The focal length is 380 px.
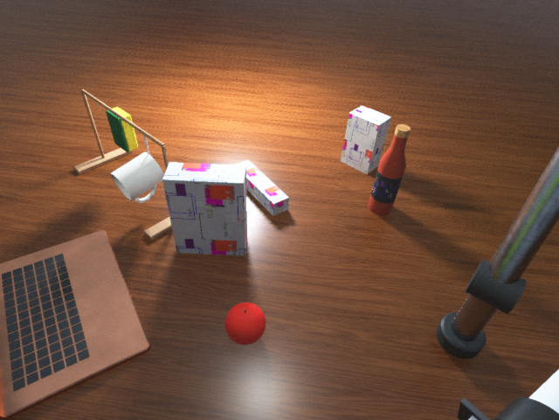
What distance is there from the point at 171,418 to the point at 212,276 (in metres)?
0.273

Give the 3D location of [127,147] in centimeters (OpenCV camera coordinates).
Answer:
(-36.5, -15.0, 90.5)

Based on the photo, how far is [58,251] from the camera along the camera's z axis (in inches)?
31.28

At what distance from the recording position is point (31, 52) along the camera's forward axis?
5.387ft

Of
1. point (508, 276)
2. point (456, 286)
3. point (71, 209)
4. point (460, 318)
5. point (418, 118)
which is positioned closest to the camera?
point (508, 276)

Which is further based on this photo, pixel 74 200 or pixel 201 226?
pixel 74 200

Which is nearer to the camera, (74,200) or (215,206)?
(215,206)

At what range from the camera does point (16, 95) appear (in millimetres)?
1333

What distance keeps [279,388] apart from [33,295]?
0.493m

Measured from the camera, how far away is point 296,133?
1228mm

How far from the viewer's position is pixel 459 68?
1.730 metres

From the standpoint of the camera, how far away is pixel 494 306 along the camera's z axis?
22.62 inches

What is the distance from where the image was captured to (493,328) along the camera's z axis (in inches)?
28.26

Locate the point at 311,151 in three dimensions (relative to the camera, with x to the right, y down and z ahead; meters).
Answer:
(0.098, -0.178, 1.150)

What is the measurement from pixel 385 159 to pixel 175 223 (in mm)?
486

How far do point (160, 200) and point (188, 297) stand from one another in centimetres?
31.2

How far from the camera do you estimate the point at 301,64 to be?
1.680 meters
